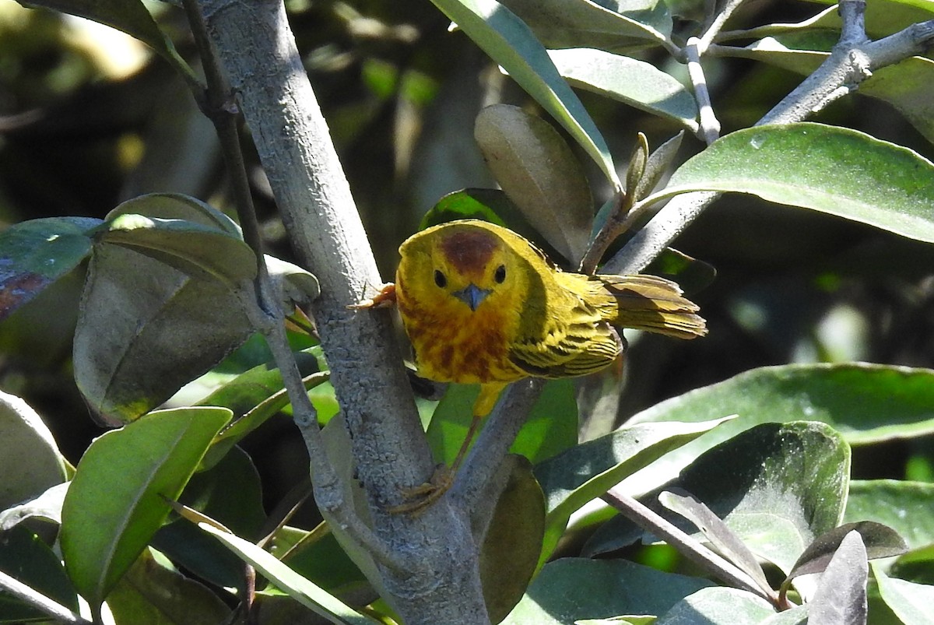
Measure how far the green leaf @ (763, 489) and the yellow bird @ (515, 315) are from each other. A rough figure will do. About 12 cm.
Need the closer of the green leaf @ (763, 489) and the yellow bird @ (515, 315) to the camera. The green leaf.
